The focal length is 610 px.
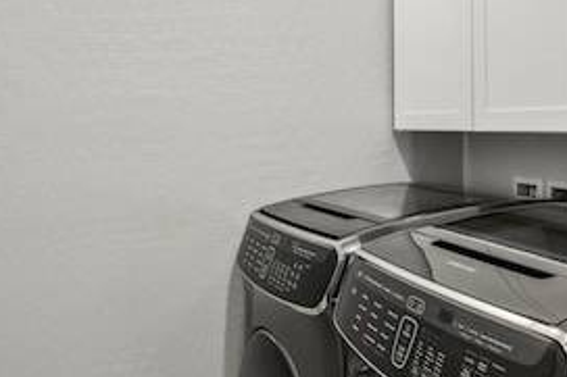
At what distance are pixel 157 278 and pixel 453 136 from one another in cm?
116

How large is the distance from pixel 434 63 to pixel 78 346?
1.30m

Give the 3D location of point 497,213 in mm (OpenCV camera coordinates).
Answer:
(538, 64, 1467)

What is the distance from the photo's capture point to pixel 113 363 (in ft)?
6.15

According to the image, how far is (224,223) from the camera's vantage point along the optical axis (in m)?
1.95

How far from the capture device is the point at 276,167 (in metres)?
1.99

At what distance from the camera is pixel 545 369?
77 centimetres

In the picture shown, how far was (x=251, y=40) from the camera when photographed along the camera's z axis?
1912 mm

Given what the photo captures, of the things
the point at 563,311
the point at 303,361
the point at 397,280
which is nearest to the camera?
the point at 563,311

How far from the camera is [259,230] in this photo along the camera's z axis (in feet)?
5.95

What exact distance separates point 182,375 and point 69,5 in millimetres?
1111

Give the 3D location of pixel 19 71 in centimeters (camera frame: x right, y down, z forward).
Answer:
(-67, -31, 170)

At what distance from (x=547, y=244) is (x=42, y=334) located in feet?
4.40

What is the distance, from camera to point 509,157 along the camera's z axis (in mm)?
2012

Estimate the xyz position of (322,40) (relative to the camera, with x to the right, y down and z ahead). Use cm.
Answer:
(13, -50, 200)

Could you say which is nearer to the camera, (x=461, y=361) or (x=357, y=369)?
(x=461, y=361)

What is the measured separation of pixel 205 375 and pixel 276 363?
379 millimetres

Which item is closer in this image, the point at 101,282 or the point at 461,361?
the point at 461,361

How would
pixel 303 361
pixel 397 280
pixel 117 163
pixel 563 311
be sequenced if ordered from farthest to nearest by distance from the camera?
pixel 117 163
pixel 303 361
pixel 397 280
pixel 563 311

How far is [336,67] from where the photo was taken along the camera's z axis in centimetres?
203

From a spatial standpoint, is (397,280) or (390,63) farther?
(390,63)

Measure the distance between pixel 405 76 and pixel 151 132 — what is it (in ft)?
2.73

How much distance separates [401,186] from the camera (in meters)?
2.02
